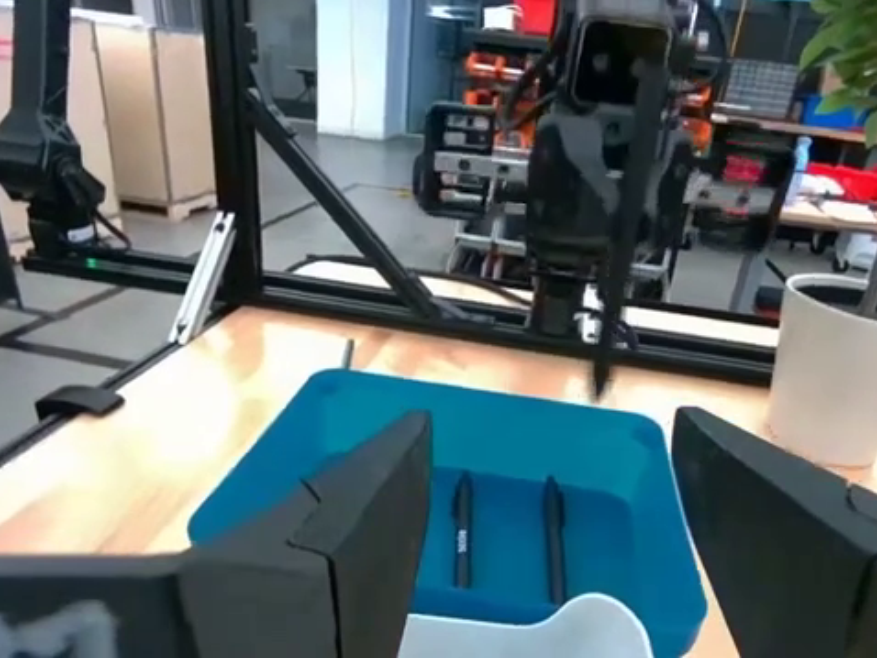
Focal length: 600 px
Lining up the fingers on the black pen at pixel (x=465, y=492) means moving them 3.2cm to the left and 19.8cm down.
